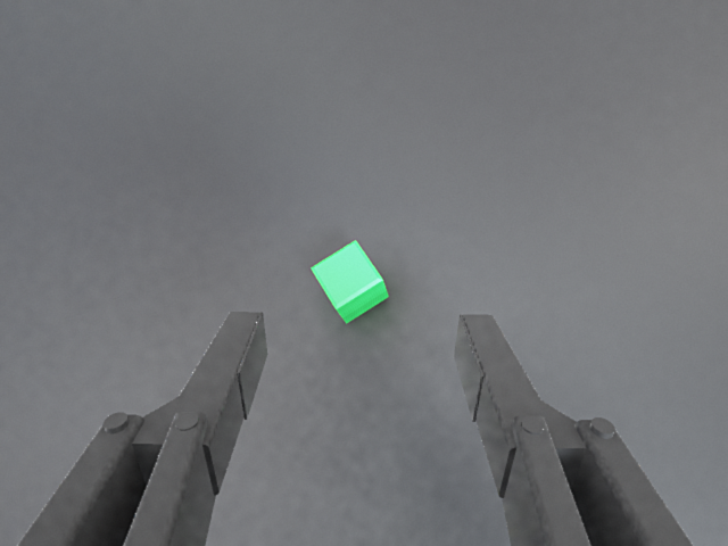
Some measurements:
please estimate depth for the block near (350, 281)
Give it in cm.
17.4
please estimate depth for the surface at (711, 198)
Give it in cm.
18.4
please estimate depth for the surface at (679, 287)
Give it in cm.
17.2
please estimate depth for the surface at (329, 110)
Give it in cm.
24.2
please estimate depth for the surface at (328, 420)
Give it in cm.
17.5
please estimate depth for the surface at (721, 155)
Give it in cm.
19.1
